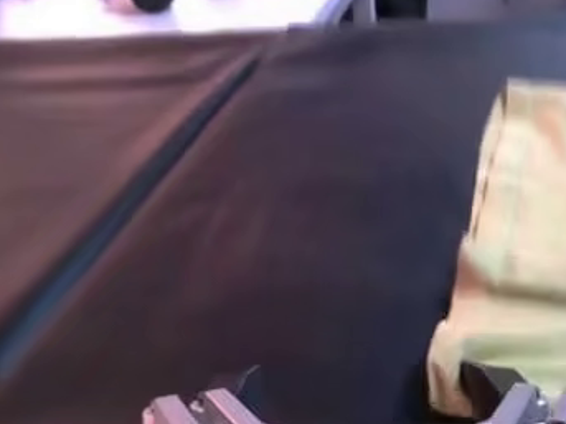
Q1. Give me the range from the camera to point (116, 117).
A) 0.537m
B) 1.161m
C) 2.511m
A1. A

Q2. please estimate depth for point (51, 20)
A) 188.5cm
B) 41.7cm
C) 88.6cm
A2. C

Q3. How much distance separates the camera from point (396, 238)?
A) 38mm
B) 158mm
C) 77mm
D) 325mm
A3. D

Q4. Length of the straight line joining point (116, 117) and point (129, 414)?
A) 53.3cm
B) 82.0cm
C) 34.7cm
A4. C

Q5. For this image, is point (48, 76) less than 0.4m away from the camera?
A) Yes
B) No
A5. B

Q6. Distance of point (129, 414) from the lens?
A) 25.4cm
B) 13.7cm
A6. A

